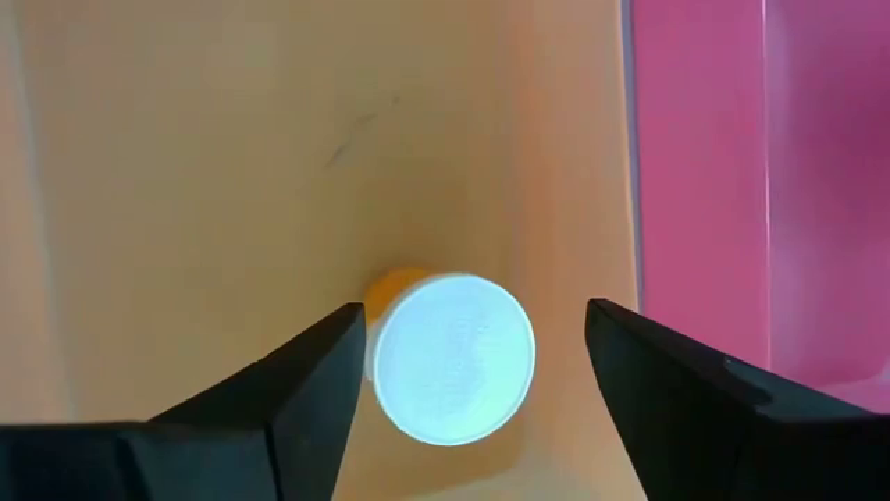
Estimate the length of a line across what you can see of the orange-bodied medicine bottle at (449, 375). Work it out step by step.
Actual size ≈ 4.6 cm
Endpoints: (449, 273), (449, 446)
Size in the image = 446 − 273 = 173 px
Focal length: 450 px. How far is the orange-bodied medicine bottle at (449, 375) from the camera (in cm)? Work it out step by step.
Distance = focal length × actual size / size in the image = 450 × 4.6 / 173 = 12.0 cm
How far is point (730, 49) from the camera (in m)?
0.222
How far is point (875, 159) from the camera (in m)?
0.251
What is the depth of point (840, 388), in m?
0.245
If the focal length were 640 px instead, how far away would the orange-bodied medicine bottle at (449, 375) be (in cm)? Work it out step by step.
Distance = focal length × actual size / size in the image = 640 × 4.6 / 173 = 17.0 cm
